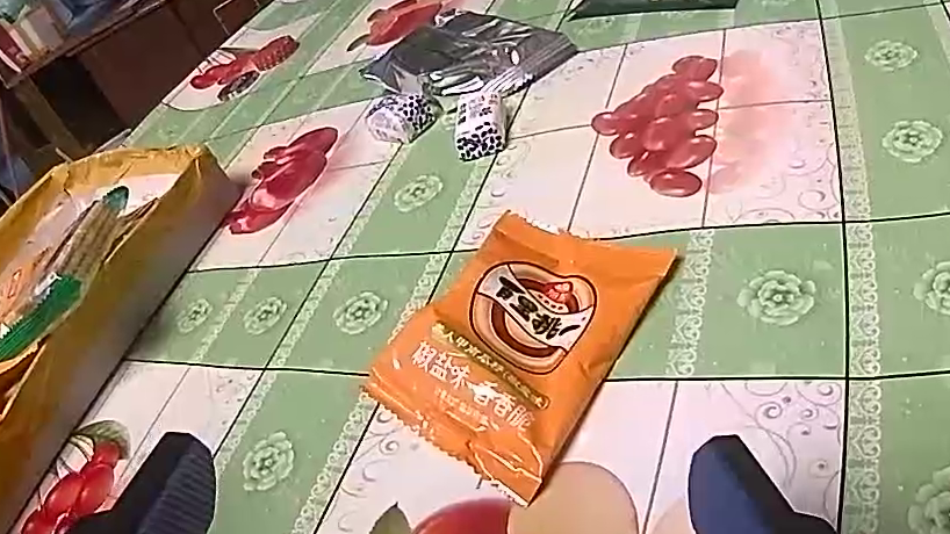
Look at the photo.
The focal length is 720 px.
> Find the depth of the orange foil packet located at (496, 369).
0.196 m
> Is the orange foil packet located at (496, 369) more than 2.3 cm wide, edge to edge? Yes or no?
yes
